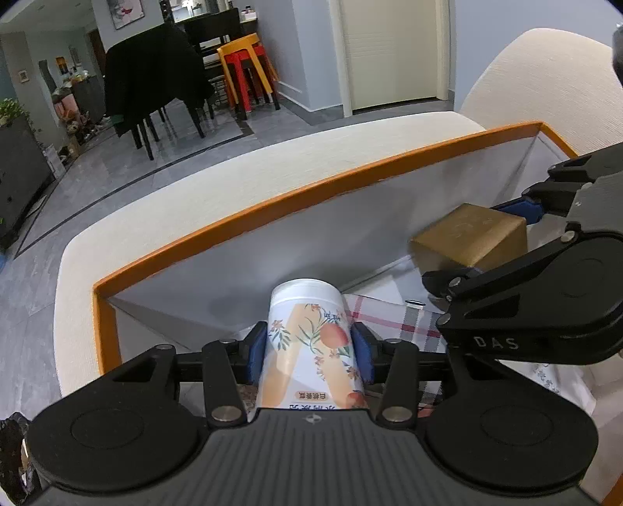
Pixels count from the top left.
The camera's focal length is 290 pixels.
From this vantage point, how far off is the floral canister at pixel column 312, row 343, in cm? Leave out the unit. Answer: 11.7
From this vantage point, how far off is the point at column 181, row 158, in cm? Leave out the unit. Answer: 155.7
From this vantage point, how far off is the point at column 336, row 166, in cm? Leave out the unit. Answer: 29.6
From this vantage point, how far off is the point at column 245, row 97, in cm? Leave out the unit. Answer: 168.7
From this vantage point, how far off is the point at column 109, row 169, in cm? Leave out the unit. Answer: 176.7
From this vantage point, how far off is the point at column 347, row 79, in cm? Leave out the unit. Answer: 140.3
